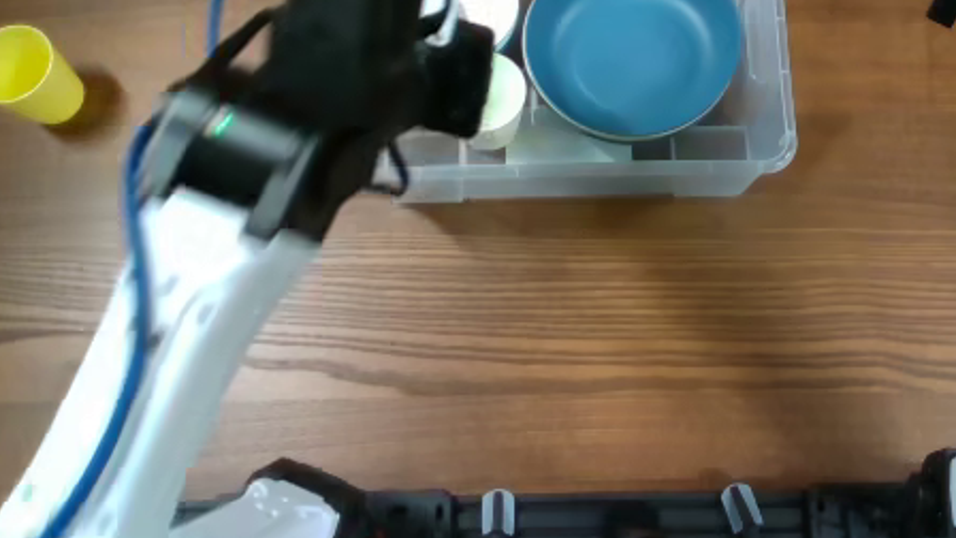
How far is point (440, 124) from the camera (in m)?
0.58
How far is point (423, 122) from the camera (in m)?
0.58
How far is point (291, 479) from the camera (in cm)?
68.6
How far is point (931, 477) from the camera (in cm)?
71.3
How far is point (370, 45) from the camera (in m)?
0.46
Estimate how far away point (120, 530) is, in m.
0.38
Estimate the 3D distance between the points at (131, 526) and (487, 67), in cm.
29.5
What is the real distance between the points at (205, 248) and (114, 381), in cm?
6.2
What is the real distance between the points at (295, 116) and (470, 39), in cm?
16.2
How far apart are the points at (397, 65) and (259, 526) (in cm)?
30.8
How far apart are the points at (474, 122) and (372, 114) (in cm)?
11.3
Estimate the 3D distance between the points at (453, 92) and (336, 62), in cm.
13.3
